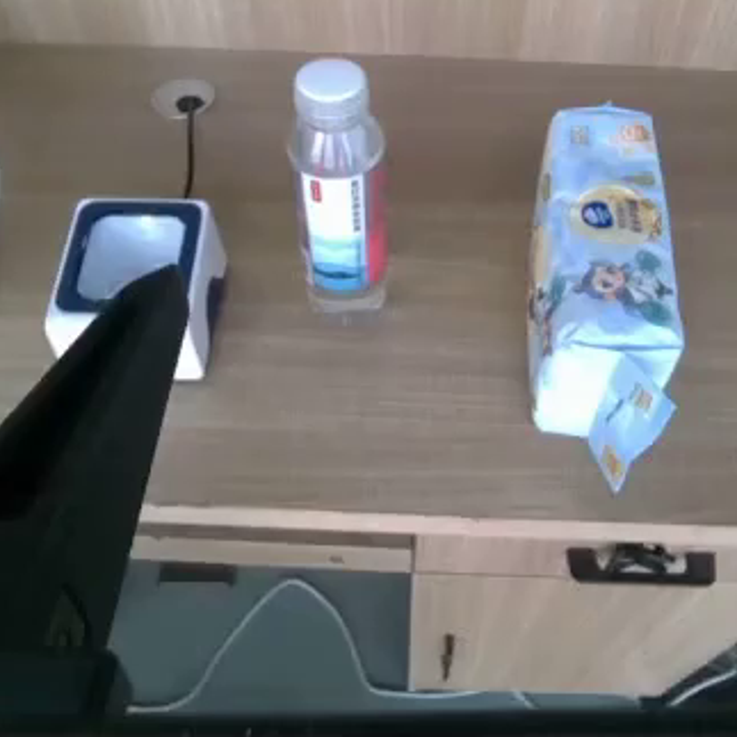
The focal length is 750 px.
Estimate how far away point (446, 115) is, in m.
0.727
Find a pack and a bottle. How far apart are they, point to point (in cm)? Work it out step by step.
Pack: pixel (603, 258), depth ≈ 48.3 cm
Bottle: pixel (331, 188), depth ≈ 42.9 cm
Offset in the image plane ≈ 17.3 cm
Depth offset = 48.3 − 42.9 = 5.4 cm
Distance = √(offset in the image plane² + depth offset²) = √(17.3² + 5.4²) = 18.1 cm
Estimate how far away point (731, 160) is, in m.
0.698
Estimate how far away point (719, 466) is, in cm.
52.3
